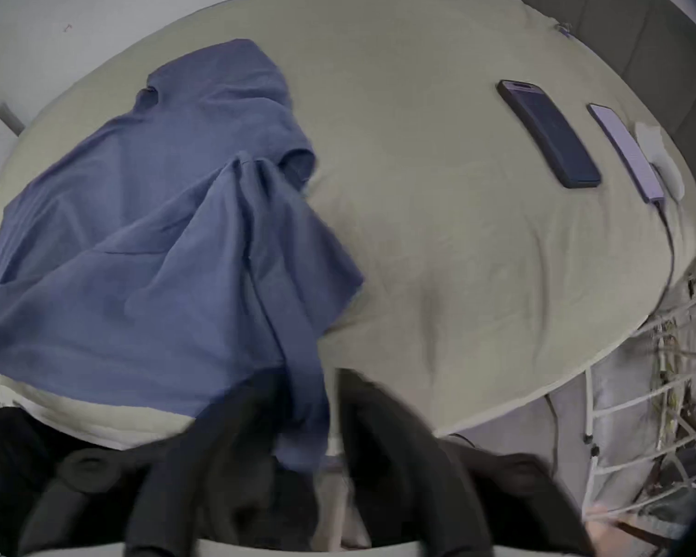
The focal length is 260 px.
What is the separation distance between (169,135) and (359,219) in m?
0.249

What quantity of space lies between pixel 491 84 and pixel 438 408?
32.8cm

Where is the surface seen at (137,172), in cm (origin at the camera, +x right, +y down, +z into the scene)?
(-22.5, -11.3, 20.4)

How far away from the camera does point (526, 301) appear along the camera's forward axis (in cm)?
15.7

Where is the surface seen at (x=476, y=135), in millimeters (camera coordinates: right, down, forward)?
(119, -124, 196)

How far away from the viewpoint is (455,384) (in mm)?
143

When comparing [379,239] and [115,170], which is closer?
[379,239]

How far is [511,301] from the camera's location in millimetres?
157

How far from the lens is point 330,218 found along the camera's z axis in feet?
0.572

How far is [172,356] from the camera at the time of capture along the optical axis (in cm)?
16.3

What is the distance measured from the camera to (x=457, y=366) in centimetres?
14.6

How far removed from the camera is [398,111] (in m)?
0.204

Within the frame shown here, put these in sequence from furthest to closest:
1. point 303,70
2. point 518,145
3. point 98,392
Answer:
point 303,70, point 518,145, point 98,392

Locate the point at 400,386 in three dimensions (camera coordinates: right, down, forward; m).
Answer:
(0.032, 0.062, 0.143)

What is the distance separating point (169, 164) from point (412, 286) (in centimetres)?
25.9

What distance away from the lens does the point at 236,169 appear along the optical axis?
0.200 meters

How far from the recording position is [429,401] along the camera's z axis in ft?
0.460

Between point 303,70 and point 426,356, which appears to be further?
point 303,70

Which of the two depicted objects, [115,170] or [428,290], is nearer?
[428,290]

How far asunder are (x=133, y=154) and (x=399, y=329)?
33.3cm

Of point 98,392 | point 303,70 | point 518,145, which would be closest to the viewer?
point 98,392

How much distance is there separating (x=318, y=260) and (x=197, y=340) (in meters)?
0.107
